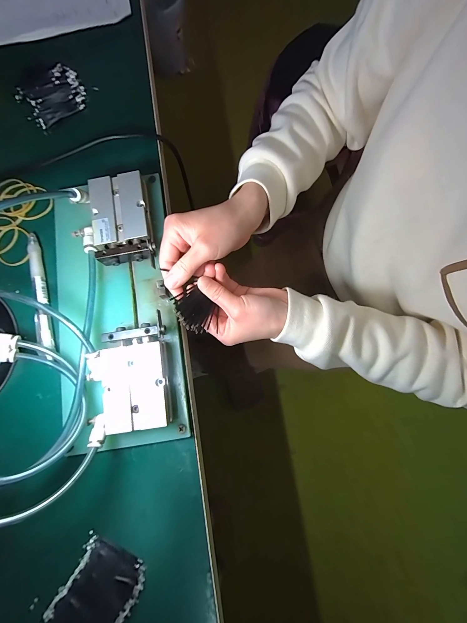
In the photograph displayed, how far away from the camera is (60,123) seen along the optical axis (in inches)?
11.62

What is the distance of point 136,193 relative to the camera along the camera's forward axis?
9.66 inches

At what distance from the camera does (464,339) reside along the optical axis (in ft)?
0.806

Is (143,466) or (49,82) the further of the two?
(49,82)

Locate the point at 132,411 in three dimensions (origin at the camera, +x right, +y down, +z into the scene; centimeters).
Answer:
(-9.0, 8.8, 21.3)

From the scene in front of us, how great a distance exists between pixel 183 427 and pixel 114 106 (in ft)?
1.269

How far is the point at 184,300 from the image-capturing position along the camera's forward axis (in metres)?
0.235

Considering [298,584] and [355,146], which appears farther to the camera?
[298,584]

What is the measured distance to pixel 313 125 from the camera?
271mm

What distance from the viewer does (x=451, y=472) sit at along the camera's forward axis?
105.4 cm

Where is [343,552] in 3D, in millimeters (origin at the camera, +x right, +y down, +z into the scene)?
(470, 1033, 1031)

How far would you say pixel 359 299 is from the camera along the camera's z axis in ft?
1.134

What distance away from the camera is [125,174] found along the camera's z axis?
0.815 ft

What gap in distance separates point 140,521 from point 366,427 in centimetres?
135.5

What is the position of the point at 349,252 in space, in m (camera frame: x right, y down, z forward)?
(0.159, -0.081, 0.329)

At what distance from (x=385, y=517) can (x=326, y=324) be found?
1386mm

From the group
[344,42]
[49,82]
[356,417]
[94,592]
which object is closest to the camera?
[94,592]

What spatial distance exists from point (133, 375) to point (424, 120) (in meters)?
0.310

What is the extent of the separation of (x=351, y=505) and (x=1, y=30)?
6.080ft

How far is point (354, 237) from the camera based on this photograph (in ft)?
1.006

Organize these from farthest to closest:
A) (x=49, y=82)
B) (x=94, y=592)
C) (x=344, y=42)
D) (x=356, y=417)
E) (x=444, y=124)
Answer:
(x=356, y=417) → (x=49, y=82) → (x=344, y=42) → (x=94, y=592) → (x=444, y=124)

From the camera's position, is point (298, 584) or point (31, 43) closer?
point (31, 43)

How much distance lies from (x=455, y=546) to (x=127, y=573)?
1.409m
